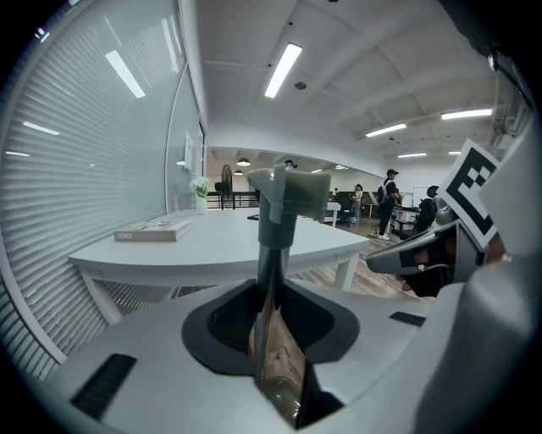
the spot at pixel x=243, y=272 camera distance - 253 mm.
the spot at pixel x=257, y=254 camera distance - 288 mm.
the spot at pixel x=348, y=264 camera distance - 387 mm.
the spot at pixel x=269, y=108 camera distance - 2698 mm.
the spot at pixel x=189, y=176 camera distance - 1489 mm.
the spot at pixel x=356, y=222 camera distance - 4098 mm.
